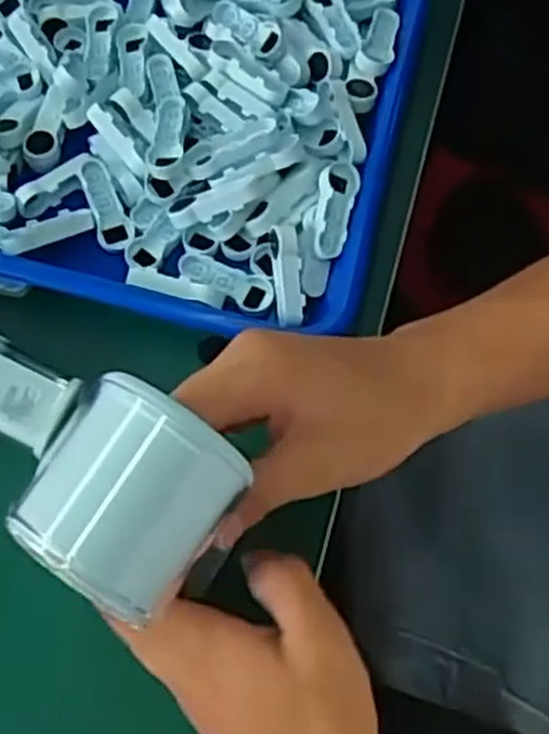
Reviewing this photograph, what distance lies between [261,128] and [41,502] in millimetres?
243

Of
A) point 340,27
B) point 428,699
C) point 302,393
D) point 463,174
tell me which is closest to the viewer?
point 302,393

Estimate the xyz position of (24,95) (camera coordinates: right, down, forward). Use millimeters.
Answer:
(-138, -149, 437)

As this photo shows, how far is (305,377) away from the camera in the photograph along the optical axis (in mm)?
308

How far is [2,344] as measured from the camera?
0.38 m

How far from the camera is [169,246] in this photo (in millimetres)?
423

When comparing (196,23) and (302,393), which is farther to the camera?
(196,23)

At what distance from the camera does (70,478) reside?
0.797 ft

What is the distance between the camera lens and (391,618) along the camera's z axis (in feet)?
1.42

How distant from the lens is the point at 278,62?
43.9 cm

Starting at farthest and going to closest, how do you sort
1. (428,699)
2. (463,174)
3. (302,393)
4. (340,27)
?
(463,174)
(340,27)
(428,699)
(302,393)

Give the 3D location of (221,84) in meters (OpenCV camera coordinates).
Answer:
(-0.028, -0.150, 0.429)

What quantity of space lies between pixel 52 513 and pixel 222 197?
21.3cm

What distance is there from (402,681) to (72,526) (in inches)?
9.29

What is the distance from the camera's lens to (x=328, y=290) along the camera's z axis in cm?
41.4

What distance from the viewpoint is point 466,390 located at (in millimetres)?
340

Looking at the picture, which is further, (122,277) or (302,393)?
(122,277)

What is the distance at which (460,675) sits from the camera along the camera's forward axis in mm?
418

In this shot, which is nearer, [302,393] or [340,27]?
[302,393]

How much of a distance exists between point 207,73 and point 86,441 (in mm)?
261

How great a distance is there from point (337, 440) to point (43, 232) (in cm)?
19.8

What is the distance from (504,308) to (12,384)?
215 millimetres

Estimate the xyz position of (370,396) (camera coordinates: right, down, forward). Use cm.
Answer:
(3.4, 1.0, 31.5)
